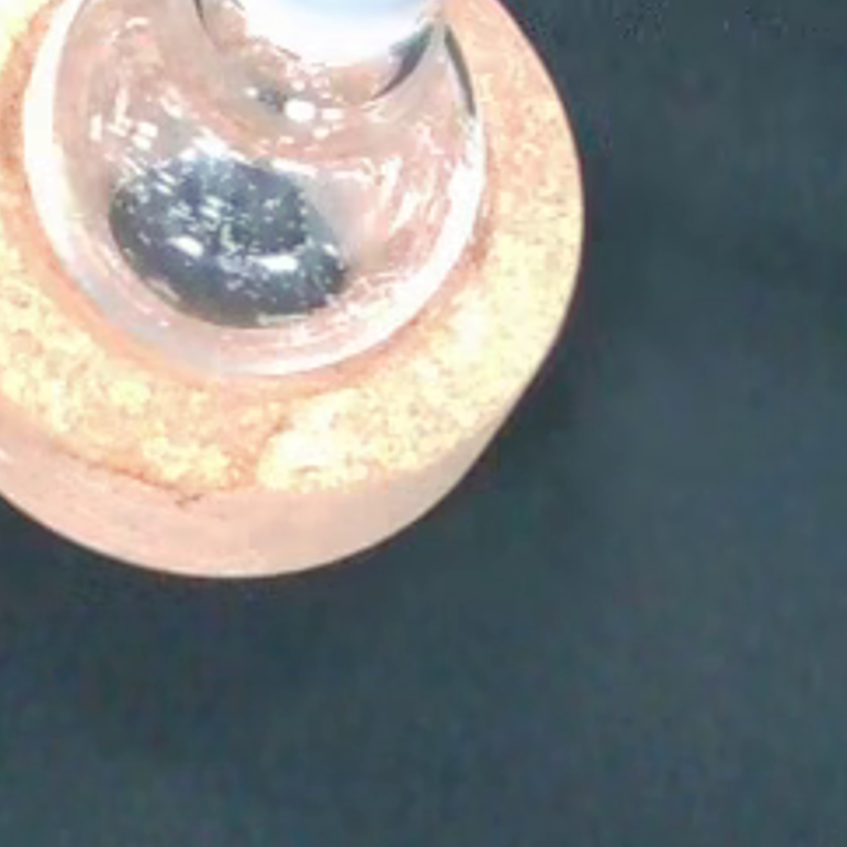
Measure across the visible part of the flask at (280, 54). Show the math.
Actual size ≈ 4.5 cm
Opposite edges: (53, 27), (470, 78)
Size in the image = sqrt((470 - 53)^2 + (78 - 27)^2) = 420 px
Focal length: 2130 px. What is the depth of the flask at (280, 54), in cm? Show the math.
Depth = focal length * actual size / size in the image = 2130 * 4.5 / 420 = 22.8 cm
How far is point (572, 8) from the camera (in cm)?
29.2
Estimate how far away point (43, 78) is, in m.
0.23
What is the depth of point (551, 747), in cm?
25.9
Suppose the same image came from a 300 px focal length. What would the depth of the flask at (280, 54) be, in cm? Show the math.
Depth = focal length * actual size / size in the image = 300 * 4.5 / 420 = 3.2 cm
